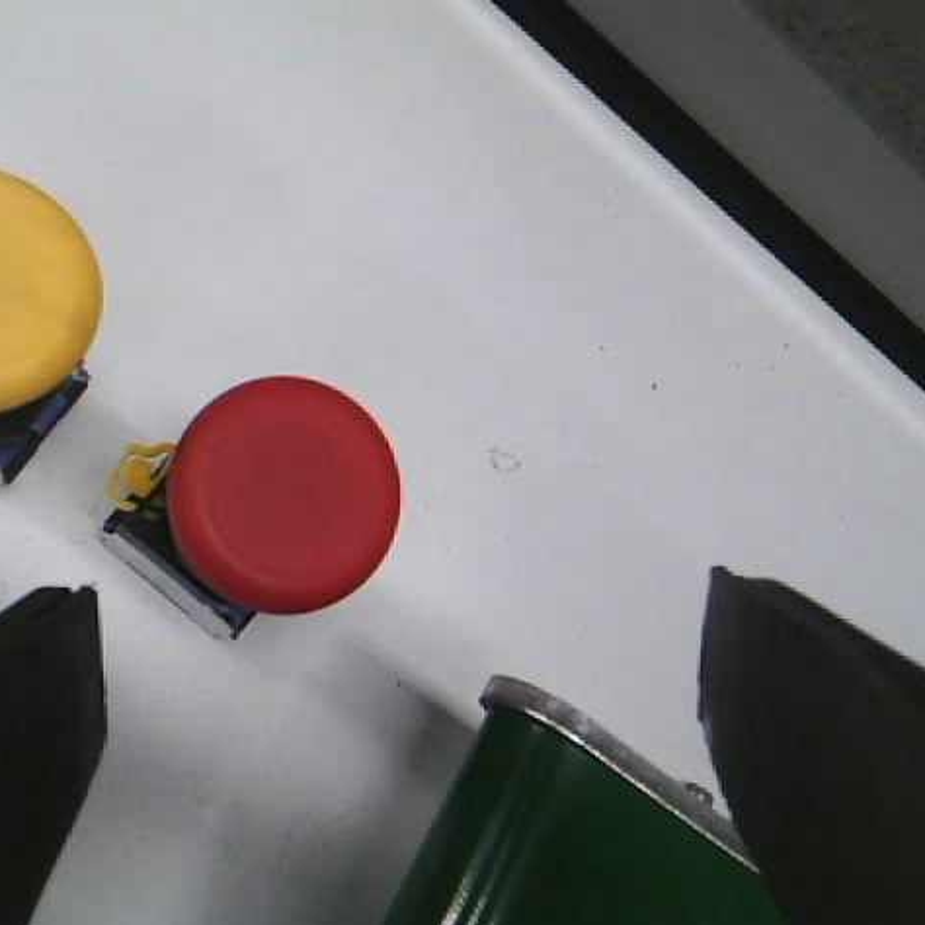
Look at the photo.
is the red button @ column 285, row 479 thinner than 0.8in across
Return a boolean.

false

how far away is the red button @ column 285, row 479 from the camera in this shot
Answer in inches. Round it. Digits only.

6

